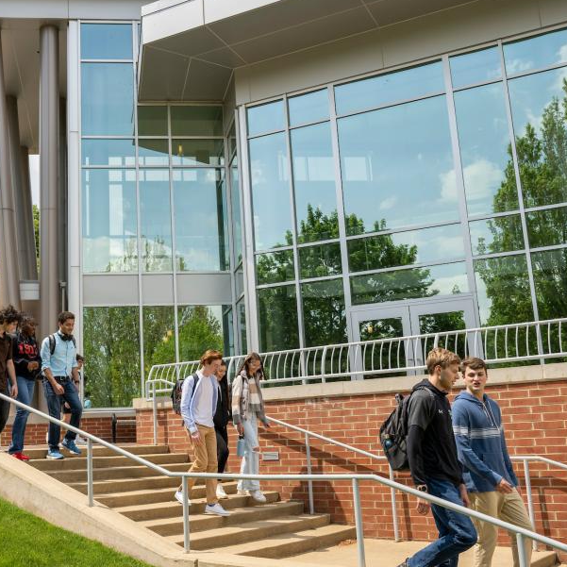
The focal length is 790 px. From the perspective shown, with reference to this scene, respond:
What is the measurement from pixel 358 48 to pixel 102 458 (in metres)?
10.3

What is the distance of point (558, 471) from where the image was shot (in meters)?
8.61

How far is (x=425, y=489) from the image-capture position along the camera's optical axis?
573cm

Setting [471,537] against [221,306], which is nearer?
[471,537]

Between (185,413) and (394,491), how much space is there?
112 inches

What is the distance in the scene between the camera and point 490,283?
14583 mm

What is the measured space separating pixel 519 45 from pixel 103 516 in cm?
1182

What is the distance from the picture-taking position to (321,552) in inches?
330

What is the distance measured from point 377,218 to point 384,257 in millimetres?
809

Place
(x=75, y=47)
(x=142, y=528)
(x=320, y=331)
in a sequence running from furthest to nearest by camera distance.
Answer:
1. (x=75, y=47)
2. (x=320, y=331)
3. (x=142, y=528)

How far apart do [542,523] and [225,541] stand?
11.3 feet

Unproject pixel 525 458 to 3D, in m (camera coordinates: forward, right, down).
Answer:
(8.39, 2.54, 1.85)

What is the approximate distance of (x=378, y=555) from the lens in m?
8.38

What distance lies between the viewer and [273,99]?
17.5 meters

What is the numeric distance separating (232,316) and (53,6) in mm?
8907

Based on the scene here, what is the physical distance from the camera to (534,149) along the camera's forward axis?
1465 centimetres

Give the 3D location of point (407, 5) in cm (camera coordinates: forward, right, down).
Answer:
(1530, 241, -543)

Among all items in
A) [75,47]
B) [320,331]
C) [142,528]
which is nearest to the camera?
[142,528]

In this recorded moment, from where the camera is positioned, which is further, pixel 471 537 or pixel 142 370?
pixel 142 370

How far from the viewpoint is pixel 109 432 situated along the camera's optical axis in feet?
56.8

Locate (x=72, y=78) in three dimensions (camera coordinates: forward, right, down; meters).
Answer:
(19.22, -5.16, -5.00)

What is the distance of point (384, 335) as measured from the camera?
15337 millimetres

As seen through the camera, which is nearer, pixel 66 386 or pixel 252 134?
pixel 66 386
